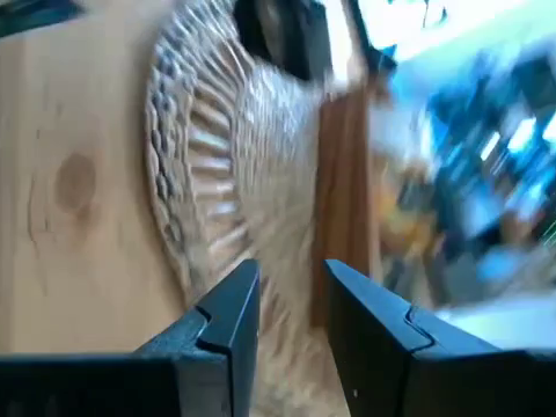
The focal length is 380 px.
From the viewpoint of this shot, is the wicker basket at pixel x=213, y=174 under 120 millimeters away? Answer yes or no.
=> No
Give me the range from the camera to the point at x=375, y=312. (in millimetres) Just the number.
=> 74
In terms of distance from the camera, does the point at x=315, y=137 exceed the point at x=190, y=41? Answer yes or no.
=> Yes
